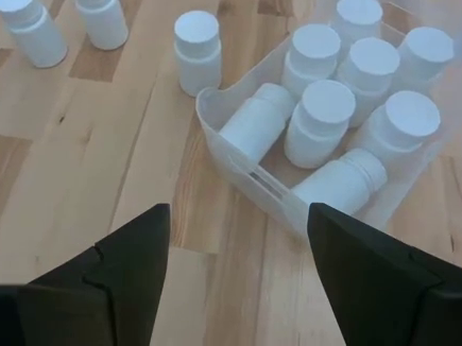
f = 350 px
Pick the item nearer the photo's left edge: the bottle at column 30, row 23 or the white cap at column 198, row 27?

The bottle.

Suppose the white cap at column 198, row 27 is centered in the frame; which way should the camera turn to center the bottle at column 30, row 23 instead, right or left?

Left.

